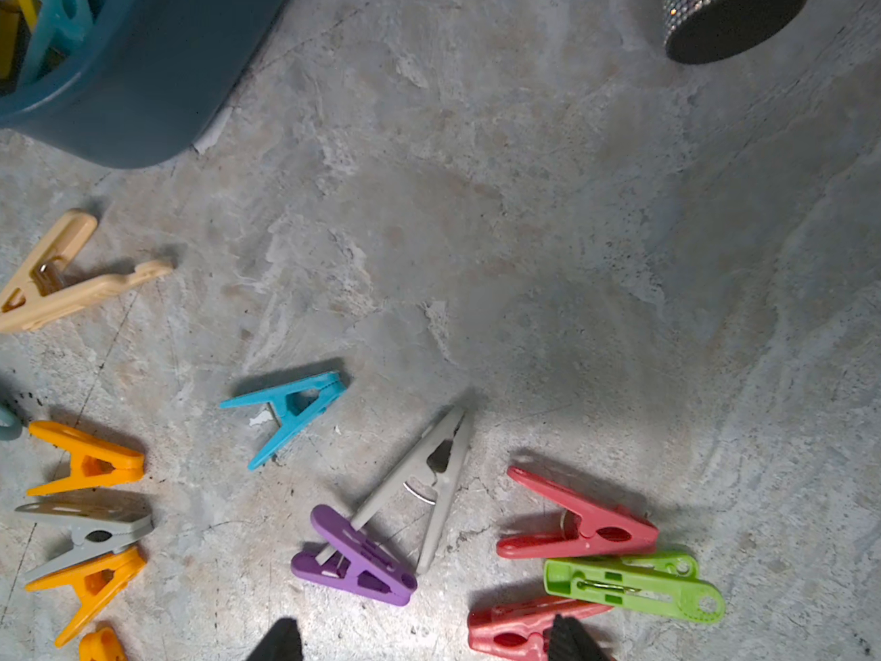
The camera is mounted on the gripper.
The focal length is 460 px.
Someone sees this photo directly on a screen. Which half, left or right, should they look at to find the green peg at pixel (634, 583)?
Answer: right
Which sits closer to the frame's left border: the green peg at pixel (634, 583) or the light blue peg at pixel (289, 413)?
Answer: the light blue peg
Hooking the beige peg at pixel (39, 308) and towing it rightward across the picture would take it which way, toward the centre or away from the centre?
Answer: toward the centre
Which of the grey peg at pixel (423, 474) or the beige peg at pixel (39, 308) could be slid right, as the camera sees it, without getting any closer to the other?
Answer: the grey peg
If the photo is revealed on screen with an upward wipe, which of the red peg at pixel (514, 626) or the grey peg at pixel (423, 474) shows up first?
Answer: the red peg
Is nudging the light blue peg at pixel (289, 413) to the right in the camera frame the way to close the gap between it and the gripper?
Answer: yes
